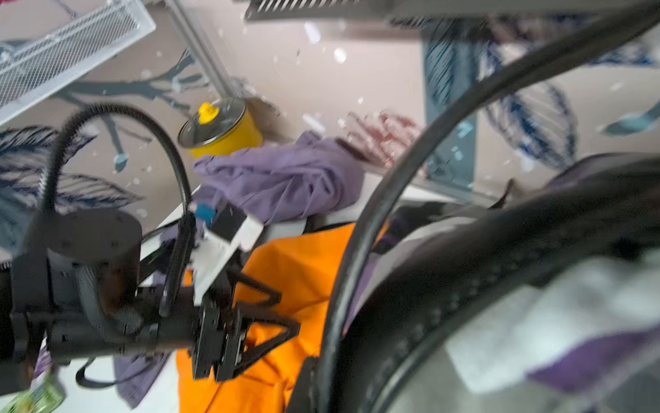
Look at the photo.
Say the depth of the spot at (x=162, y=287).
29 centimeters
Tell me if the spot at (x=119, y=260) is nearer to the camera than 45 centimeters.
yes
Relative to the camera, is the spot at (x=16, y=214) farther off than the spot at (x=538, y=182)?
yes
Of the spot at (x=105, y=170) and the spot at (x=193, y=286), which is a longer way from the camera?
the spot at (x=105, y=170)
